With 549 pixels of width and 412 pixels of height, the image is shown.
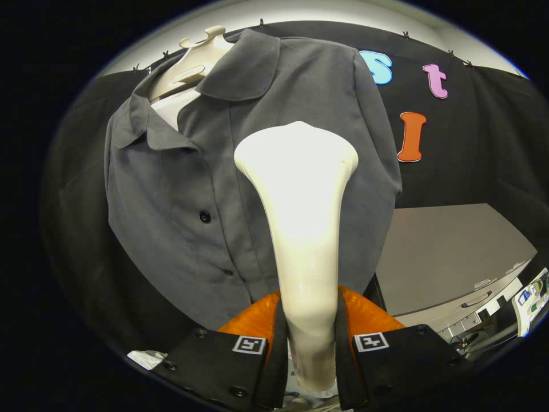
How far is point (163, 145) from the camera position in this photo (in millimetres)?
171

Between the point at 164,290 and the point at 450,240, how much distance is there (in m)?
0.637

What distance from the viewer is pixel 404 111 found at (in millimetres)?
683

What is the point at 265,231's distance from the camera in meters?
0.229

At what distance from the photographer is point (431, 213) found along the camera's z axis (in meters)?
0.382

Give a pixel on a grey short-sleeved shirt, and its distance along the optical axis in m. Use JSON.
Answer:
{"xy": [186, 189], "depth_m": 0.215}

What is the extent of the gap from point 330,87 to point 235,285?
1.116ft

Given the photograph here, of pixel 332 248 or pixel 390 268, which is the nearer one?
pixel 332 248

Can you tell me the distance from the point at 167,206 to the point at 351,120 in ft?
0.846

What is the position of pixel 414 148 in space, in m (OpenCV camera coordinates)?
(0.769, -0.396, 0.797)

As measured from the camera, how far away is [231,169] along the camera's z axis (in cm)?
20.4

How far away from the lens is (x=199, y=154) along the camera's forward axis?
19.7 cm

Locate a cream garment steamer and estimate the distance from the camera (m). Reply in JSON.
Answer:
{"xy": [300, 217], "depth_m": 0.104}

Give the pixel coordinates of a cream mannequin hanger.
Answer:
(191, 65)

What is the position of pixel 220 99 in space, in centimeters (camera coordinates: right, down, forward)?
(-6.3, -12.6, 15.9)

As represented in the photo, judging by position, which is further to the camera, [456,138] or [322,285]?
[456,138]

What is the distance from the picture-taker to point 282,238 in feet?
0.352

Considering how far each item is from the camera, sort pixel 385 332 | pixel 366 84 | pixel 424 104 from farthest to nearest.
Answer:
1. pixel 424 104
2. pixel 366 84
3. pixel 385 332

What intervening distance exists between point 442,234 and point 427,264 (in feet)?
0.426

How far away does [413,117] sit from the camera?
0.688m
